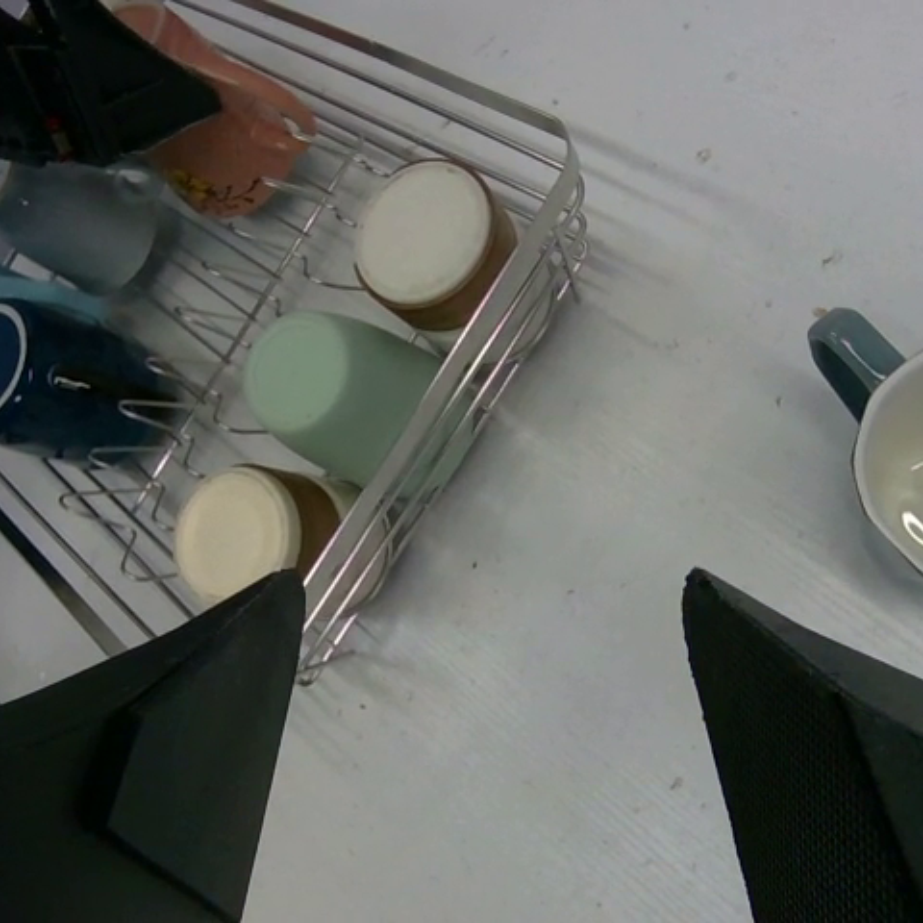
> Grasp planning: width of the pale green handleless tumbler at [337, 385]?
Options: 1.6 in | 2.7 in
2.7 in
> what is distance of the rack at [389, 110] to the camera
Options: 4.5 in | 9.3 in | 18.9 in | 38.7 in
18.9 in
